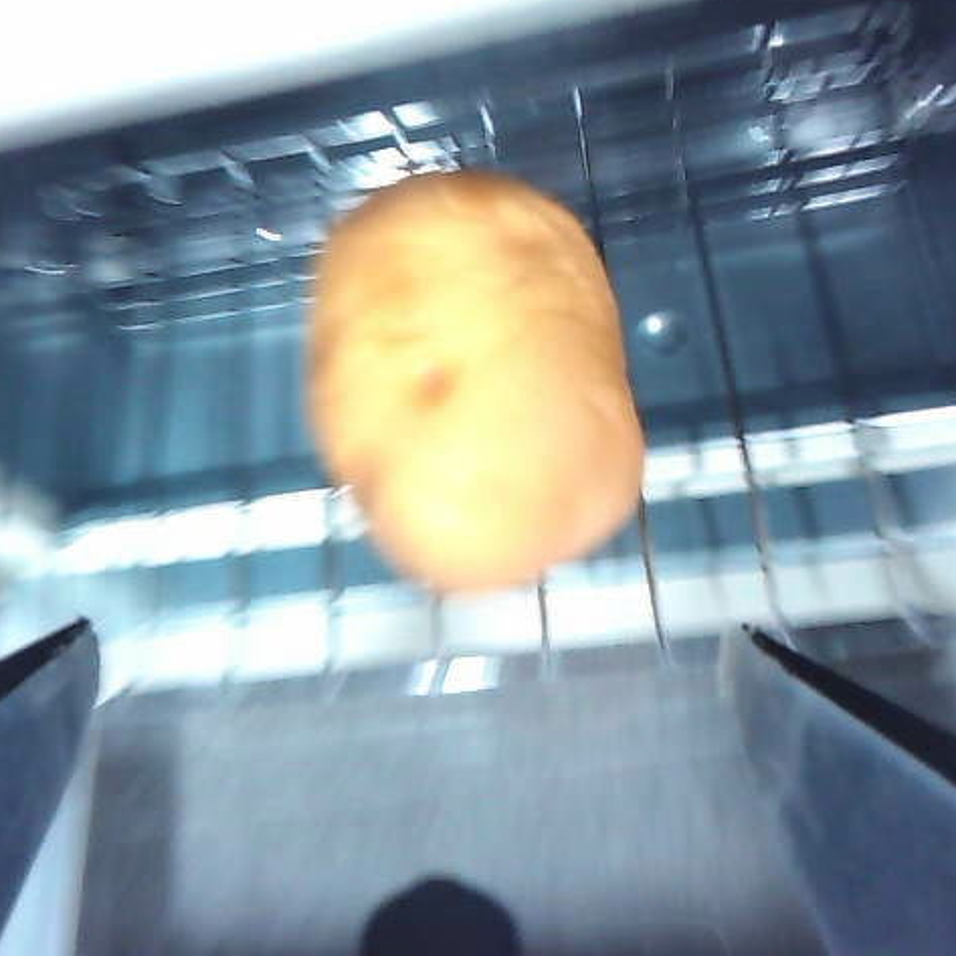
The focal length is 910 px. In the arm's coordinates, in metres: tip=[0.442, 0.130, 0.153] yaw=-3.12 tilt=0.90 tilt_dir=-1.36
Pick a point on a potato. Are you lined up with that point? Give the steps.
Potato: at (473, 380)
Where the gripper would land, going straight down: (532, 799)
Error right in the picture ~ 0.006 m (measured in the arm's xy plane; from this camera angle, the point appears left of the landing spot)
Error up in the picture ~ 0.050 m
Picture right, in the arm's axes = (cos(yaw), sin(yaw)) = (cos(-3.12), sin(-3.12)) = (-1.000, -0.022)
Picture up, in the arm's axes = (-sin(yaw), cos(yaw)) = (0.022, -1.000)
Move = error right * picture right + error up * picture up = 0.006 * (-1.000, -0.022) + 0.050 * (0.022, -1.000) = (-0.005, -0.050) m
Goal = tip + move = (0.442, 0.130) + (-0.005, -0.050) = (0.437, 0.080) m
Length of the move = sqrt((-0.005)**2 + (-0.050)**2) = 0.050 m
Lined up (within 0.02 m)? 0.050 >= 0.02, so no
